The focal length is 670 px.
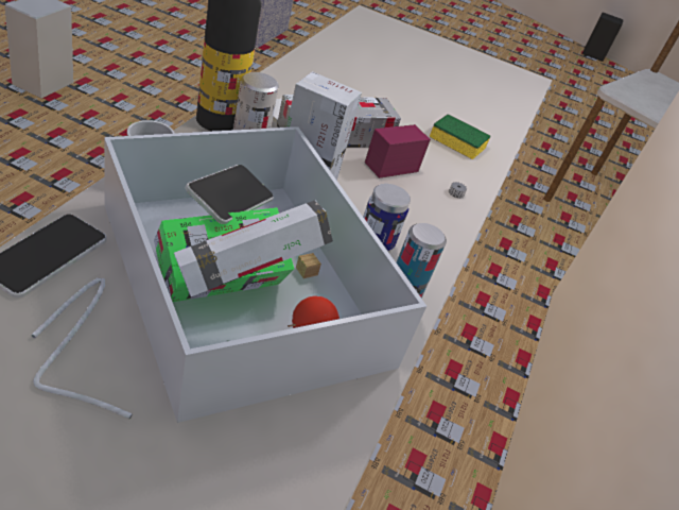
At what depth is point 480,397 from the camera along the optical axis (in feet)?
5.667

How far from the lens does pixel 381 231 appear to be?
1.029 m

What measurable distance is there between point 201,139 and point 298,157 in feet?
0.523

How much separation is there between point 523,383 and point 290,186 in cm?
101.4

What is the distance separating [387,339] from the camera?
826 millimetres

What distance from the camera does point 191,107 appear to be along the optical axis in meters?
2.453

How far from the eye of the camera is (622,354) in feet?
3.555

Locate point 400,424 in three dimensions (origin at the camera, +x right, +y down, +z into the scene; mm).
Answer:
(146, 405, 1605)

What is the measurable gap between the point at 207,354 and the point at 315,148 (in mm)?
483

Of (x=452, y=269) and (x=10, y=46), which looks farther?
(x=10, y=46)

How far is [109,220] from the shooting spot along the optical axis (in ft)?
3.179

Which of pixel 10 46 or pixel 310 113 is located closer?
pixel 310 113

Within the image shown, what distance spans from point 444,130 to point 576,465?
0.673m

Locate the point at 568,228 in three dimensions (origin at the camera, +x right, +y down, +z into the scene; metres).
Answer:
(0.818, -0.093, 2.423)

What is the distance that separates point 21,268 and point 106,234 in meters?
0.132

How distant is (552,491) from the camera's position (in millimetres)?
1102

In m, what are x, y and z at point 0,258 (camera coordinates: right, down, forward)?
(-0.444, 0.005, 0.857)

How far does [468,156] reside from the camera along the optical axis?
1352 mm

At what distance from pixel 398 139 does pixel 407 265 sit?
357mm

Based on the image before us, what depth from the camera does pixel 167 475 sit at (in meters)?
0.700
